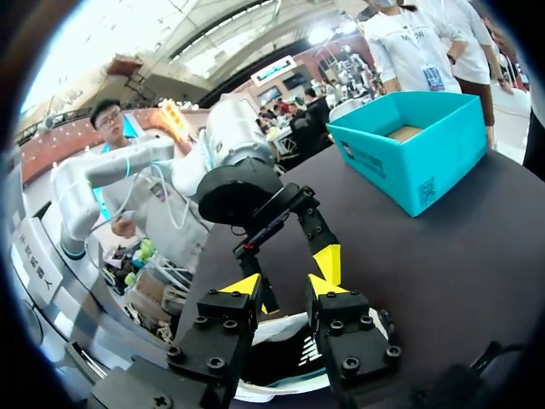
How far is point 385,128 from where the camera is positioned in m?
0.51

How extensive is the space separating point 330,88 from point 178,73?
5.16 m

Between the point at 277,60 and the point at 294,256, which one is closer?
the point at 294,256

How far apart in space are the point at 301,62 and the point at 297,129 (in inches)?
235.52

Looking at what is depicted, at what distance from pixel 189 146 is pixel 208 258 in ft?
14.51

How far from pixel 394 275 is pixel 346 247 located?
112mm

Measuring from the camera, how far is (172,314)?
1398mm

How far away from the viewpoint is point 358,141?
339 millimetres

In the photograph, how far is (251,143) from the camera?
0.774ft

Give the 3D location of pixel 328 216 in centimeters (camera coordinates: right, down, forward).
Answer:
(10.2, 1.7, 40.8)

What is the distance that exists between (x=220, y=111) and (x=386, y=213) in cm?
37.4

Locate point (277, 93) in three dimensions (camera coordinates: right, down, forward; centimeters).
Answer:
(-28.0, -446.4, 585.0)

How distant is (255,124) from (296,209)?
18.2cm

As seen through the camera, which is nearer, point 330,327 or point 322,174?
point 330,327

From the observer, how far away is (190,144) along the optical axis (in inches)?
157.14

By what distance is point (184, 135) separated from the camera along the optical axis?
3901 millimetres

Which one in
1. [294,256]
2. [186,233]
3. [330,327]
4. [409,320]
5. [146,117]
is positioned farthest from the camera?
[146,117]

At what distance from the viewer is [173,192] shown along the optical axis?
0.75 meters

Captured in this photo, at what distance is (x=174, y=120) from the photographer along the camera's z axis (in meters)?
3.74

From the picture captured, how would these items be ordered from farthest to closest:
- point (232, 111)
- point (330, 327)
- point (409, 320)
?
point (232, 111), point (409, 320), point (330, 327)

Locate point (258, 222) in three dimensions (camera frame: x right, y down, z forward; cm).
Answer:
(-3.2, 1.6, 21.6)

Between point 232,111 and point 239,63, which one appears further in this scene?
point 239,63

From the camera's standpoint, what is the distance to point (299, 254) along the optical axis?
0.37 metres
